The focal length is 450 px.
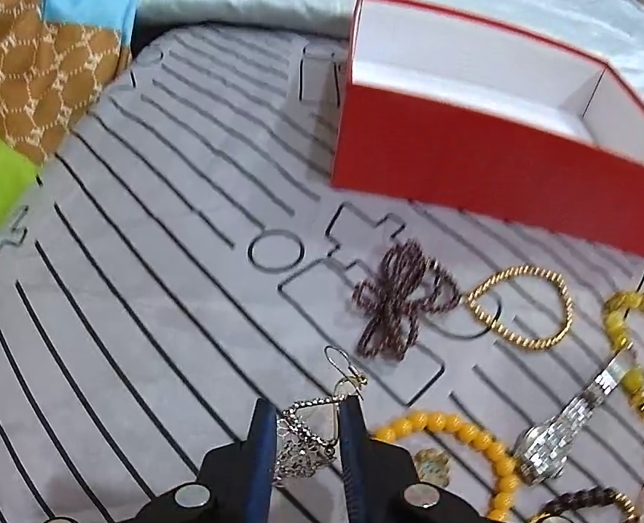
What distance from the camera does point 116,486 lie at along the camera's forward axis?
13.3 cm

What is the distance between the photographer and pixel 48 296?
0.176 meters

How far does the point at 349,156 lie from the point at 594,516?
20.9cm

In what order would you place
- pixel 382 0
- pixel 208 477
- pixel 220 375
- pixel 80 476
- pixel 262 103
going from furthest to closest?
1. pixel 382 0
2. pixel 262 103
3. pixel 220 375
4. pixel 80 476
5. pixel 208 477

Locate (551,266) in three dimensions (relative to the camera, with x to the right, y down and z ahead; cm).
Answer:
(12.8, 0.1, 22.7)

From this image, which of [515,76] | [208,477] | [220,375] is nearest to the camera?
[208,477]

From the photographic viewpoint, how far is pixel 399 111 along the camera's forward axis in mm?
202

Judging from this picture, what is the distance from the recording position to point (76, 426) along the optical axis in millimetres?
144

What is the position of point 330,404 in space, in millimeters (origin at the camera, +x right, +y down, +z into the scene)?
(3, 54, 164)

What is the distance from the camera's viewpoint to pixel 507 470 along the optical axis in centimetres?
15.1

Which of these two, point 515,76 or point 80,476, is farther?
point 515,76

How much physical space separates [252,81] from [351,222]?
155mm

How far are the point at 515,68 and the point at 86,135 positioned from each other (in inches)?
13.46

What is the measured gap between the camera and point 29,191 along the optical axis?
0.221 metres

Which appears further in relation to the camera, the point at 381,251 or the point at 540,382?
the point at 381,251

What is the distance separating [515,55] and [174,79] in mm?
280

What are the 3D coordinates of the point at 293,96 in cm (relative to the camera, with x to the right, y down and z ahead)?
(-2.0, -11.7, 30.3)

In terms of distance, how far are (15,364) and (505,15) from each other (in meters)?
0.548

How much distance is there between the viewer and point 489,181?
0.225 meters

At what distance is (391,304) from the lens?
7.56 inches

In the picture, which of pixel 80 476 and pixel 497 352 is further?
pixel 497 352

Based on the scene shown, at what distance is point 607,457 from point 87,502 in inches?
8.61

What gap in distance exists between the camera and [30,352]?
15.8 cm
